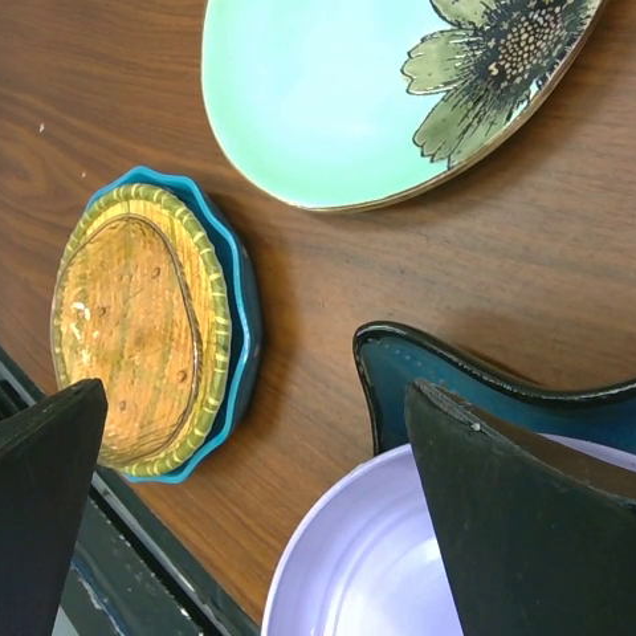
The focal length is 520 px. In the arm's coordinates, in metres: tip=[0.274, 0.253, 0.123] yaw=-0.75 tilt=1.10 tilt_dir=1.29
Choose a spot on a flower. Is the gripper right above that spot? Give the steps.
Flower: pixel (504, 47)
Spot straight below the gripper: (372, 378)
Offset right in the picture ≈ 0.044 m
Offset up in the picture ≈ 0.124 m
Picture right, in the arm's axes = (cos(yaw), sin(yaw)) = (cos(-0.75), sin(-0.75)) = (0.732, -0.682)
Picture up, in the arm's axes = (-sin(yaw), cos(yaw)) = (0.682, 0.732)
Move = offset right · picture right + offset up · picture up = 0.044 · (0.732, -0.682) + 0.124 · (0.682, 0.732) = (0.117, 0.061) m
Target = tip + move = (0.274, 0.253) + (0.117, 0.061) = (0.391, 0.314) m
Distance to move = √(0.117² + 0.061²) = 0.132 m
Lined up (within 0.02 m)? 0.132 ≥ 0.02, so no
